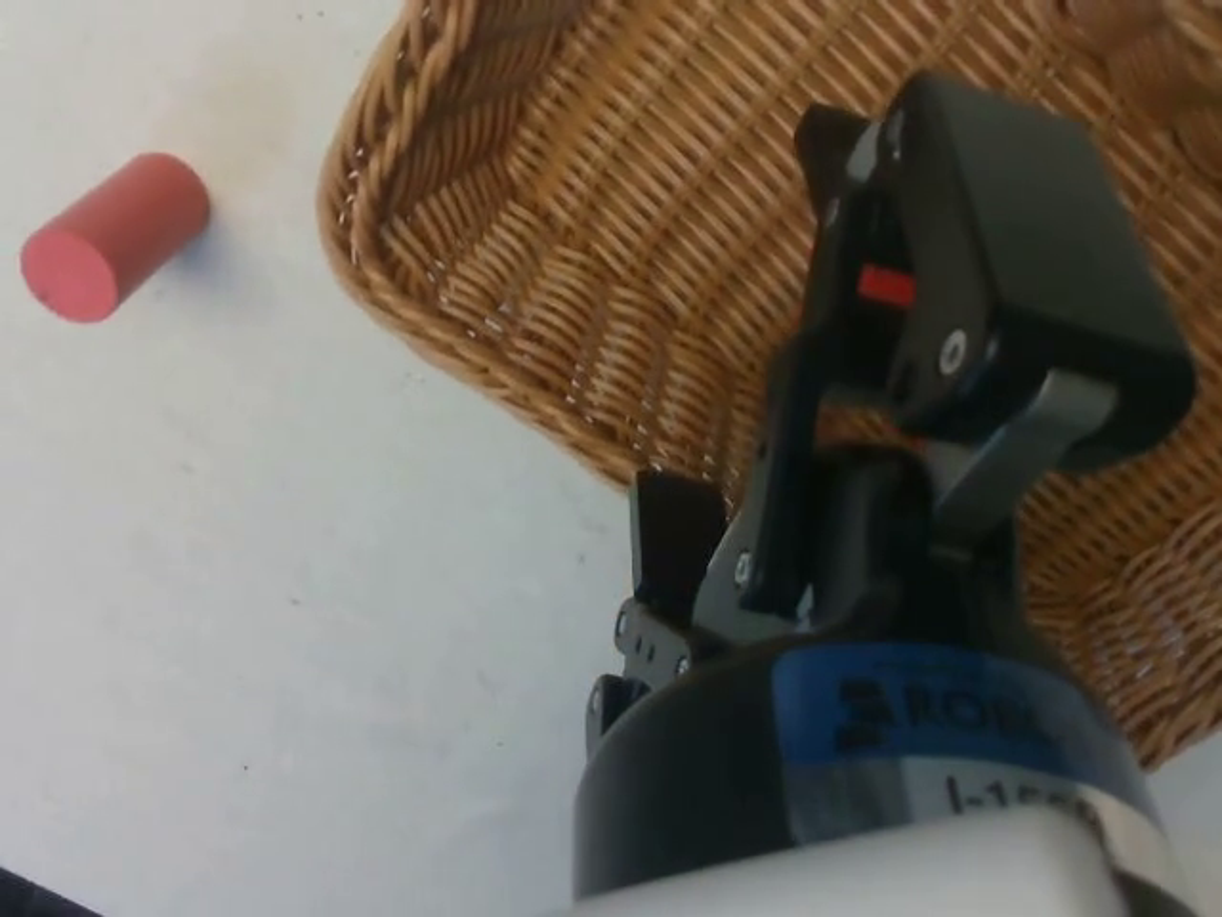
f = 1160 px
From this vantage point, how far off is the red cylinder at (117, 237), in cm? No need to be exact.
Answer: 32 centimetres.
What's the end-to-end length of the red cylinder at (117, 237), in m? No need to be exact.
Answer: 0.06 metres.
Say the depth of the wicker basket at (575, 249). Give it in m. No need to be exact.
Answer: 0.34 metres.
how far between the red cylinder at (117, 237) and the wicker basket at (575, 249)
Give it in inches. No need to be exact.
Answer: 5 inches.
